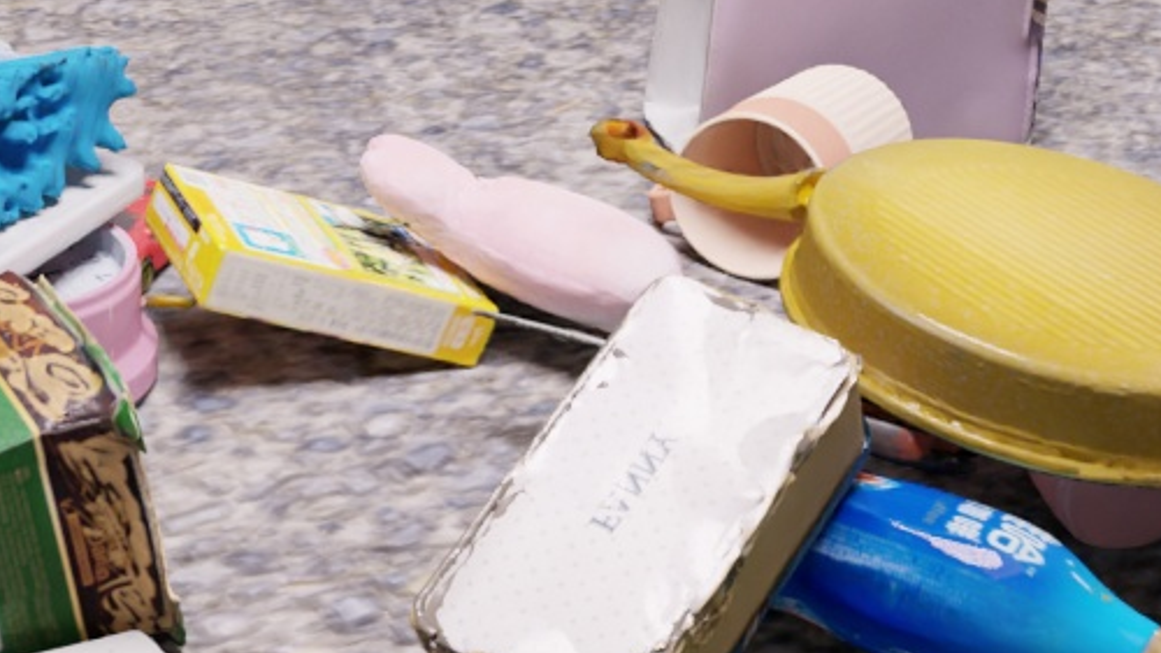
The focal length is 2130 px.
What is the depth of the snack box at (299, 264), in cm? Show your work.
Endpoints: (145, 222), (498, 311)
Real size ≈ 15.9 cm
Size in the image = sqrt((498 - 145)^2 + (311 - 222)^2) = 364 px
Depth = focal length * real size / size in the image = 2130 * 15.9 / 364 = 93.0 cm
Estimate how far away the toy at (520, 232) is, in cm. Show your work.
Endpoints: (361, 157), (680, 273)
Real size ≈ 15.4 cm
Size in the image = sqrt((680 - 361)^2 + (273 - 157)^2) = 339 px
Depth = focal length * real size / size in the image = 2130 * 15.4 / 339 = 96.8 cm
